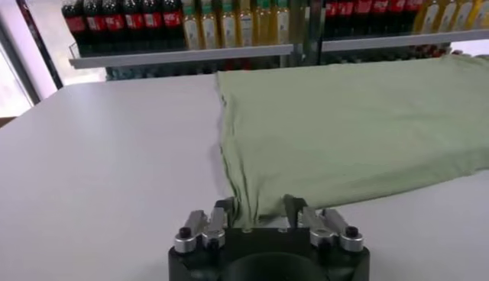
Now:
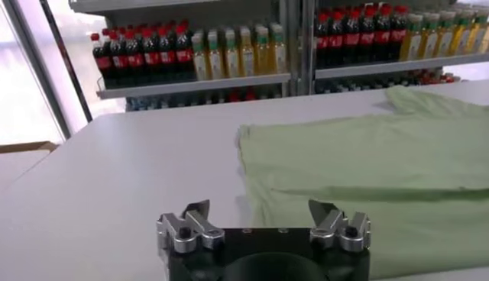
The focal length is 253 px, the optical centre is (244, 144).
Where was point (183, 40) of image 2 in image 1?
[172, 1]
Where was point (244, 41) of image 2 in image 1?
[243, 5]
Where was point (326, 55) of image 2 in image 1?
[334, 24]
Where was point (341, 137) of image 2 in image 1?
[382, 117]
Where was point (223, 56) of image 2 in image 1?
[218, 21]
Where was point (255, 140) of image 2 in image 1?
[271, 118]
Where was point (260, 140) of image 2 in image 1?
[278, 118]
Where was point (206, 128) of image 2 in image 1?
[205, 102]
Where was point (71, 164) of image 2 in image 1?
[23, 148]
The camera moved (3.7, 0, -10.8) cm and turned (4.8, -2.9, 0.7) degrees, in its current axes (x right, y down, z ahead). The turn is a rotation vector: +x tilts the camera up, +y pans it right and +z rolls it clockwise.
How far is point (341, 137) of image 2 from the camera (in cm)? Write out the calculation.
In image 1: (382, 117)
Lens distortion: small
With the camera's turn undone = (382, 117) rotated by (-4.8, 2.9, -0.7) degrees = (398, 136)
Parallax in x = 398 - 341 = 57 px
Pixels from centre = 398 - 244 = 154 px
Depth = (focal length * move right - pixels from centre * move ahead) / parallax = (253 * 3.7 - 154 * (-10.8)) / 57 = (936.1 - (-1663.2)) / 57 = 2599.3 / 57 = 45.6 cm
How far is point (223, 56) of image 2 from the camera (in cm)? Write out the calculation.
In image 1: (218, 21)
Lens distortion: small
With the camera's turn undone = (218, 21) rotated by (-4.8, 2.9, -0.7) degrees = (230, 47)
Parallax in y = 47 - 56 = -9 px, too small to triangulate
Estimated depth: about 114.3 cm
